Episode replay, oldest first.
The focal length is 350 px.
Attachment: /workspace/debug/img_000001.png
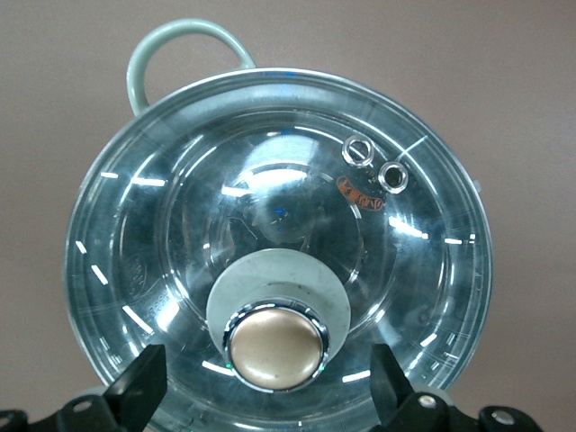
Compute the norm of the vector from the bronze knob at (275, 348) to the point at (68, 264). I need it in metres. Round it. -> 0.13 meters
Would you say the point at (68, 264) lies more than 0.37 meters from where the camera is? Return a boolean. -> False
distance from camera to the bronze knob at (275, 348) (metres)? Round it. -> 0.14 meters
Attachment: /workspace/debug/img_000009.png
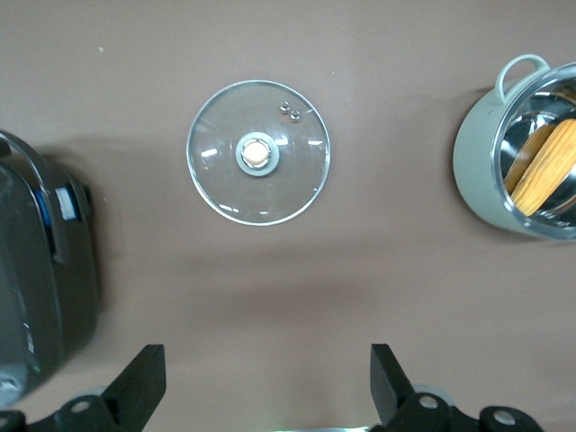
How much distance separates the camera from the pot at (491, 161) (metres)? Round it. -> 0.47 meters
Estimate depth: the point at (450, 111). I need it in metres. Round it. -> 0.58 meters
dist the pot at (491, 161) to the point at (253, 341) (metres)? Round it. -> 0.48 meters
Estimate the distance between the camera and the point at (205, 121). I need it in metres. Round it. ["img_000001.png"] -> 0.19 meters
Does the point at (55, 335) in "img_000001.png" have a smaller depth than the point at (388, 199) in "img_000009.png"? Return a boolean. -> True
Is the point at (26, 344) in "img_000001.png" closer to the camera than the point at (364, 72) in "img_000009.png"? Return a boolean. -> True
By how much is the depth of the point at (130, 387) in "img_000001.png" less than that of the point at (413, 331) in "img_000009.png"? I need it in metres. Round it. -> 0.52 meters
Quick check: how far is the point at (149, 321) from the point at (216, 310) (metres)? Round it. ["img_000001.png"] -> 0.10 meters
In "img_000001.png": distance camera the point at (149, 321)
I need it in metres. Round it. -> 0.23 meters
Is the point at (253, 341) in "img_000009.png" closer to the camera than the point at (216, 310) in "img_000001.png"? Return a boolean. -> False
